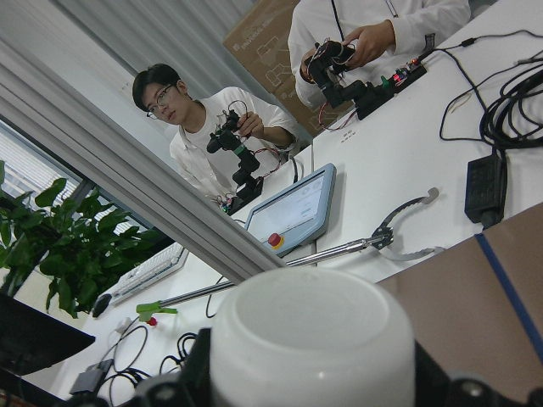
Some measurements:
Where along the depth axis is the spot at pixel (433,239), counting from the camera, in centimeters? 62.6
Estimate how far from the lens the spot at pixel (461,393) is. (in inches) 4.1
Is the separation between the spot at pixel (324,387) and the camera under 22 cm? yes
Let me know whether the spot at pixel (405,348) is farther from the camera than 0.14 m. no
